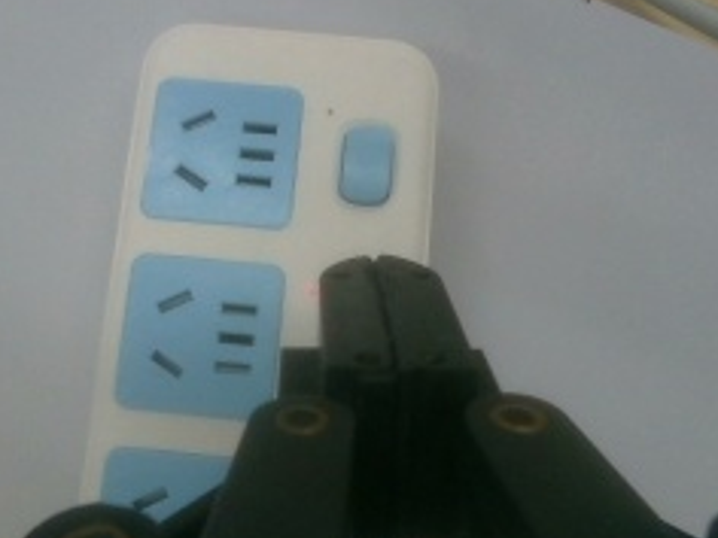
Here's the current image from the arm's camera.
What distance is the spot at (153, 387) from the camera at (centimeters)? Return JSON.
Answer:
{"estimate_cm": 14}
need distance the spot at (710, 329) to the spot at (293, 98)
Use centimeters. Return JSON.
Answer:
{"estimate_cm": 13}
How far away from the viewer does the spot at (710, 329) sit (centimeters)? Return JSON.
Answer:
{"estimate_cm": 18}
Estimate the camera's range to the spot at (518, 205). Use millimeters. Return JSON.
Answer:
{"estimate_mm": 185}
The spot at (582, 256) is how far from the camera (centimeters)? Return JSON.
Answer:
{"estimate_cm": 18}
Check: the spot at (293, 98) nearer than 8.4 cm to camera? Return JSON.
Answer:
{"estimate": false}
